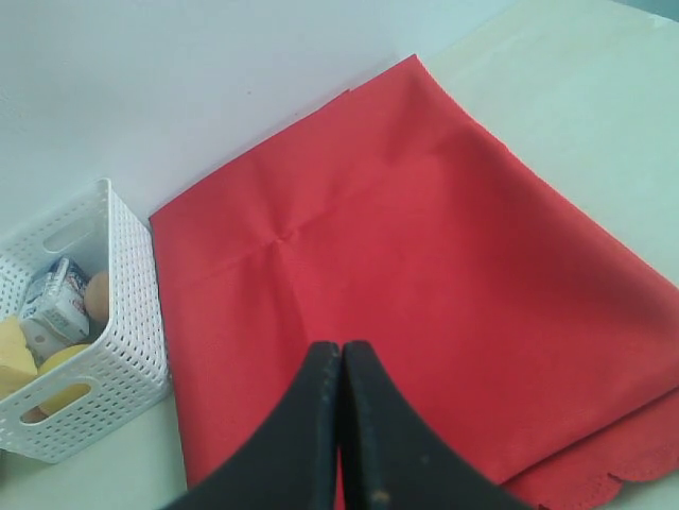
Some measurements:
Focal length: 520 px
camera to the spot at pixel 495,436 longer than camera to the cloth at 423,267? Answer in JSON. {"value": false}
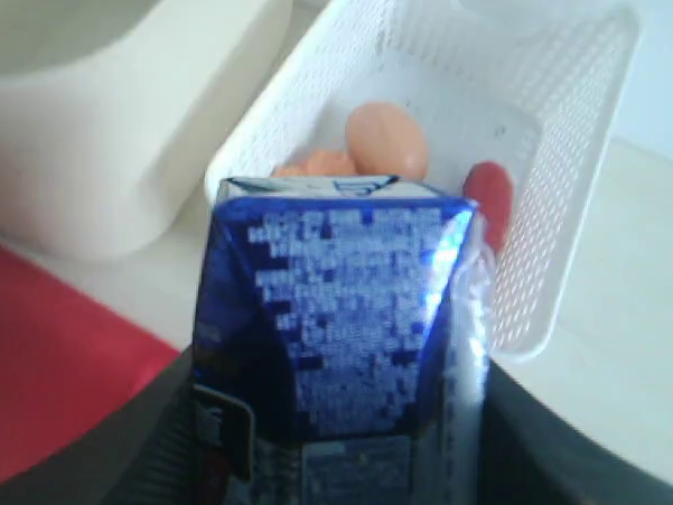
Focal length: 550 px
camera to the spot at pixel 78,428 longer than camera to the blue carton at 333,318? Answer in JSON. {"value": true}
